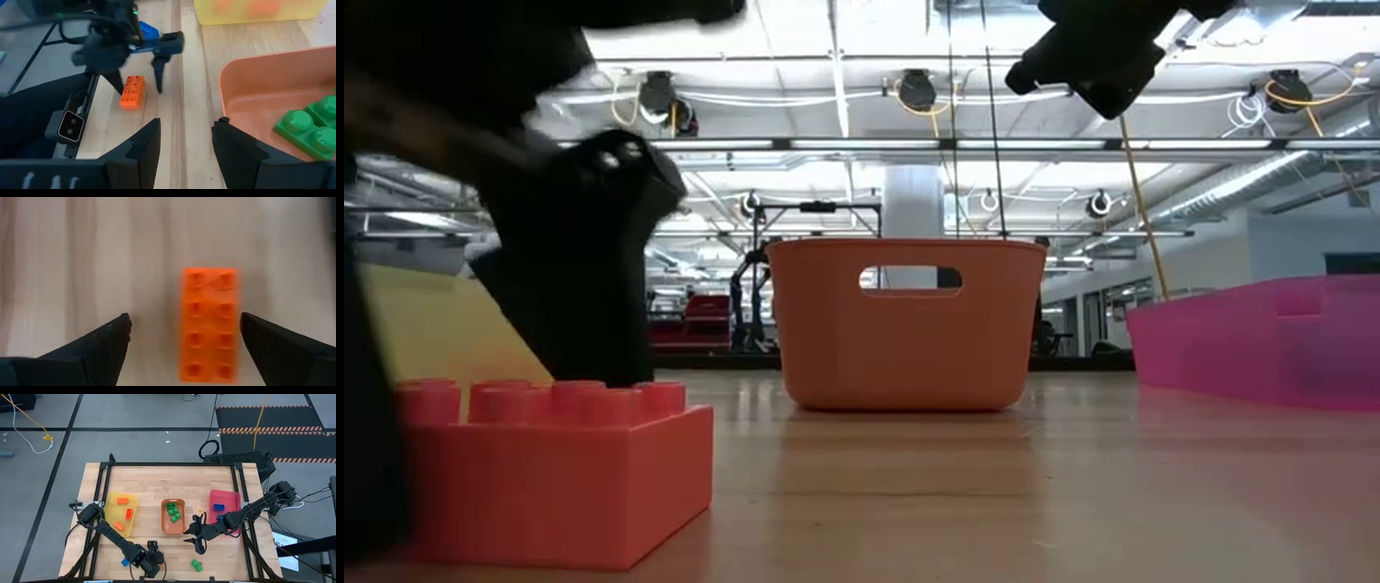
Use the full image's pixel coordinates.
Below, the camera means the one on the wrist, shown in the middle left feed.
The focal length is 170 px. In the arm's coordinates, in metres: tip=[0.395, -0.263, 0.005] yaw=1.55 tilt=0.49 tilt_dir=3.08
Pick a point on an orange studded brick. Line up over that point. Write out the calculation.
Orange studded brick: pixel (210, 326)
Going straight down, the gripper lands at: (184, 323)
Error right in the picture ≈ 0.012 m
Error up in the picture ≈ -0.002 m
Picture right, in the arm's axes = (cos(yaw), sin(yaw)) = (cos(1.55), sin(1.55)) = (0.021, 1.000)
Picture up, in the arm's axes = (-sin(yaw), cos(yaw)) = (-1.000, 0.021)
Move = error right × picture right + error up × picture up = 0.012 × (0.021, 1.000) + (-0.002) × (-1.000, 0.021) = (0.002, 0.012) m
Goal = tip + move = (0.395, -0.263) + (0.002, 0.012) = (0.397, -0.251) m
Distance to move = √(0.002² + 0.012²) = 0.012 m
Lined up already (within 0.02 m)? 0.012 < 0.02, so yes
